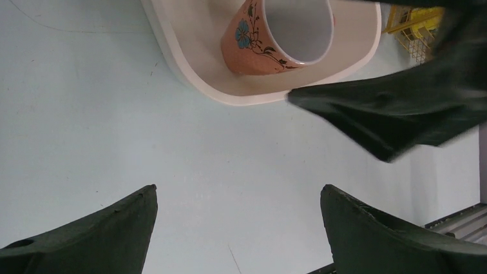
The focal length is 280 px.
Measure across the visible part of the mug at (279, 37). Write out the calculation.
Physical size: about 11.2 cm
Endpoints: (222, 37), (332, 37)
Apparent size = 332 - 222 = 110 px
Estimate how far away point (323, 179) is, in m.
0.403
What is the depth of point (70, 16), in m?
0.243
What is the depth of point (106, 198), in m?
0.261
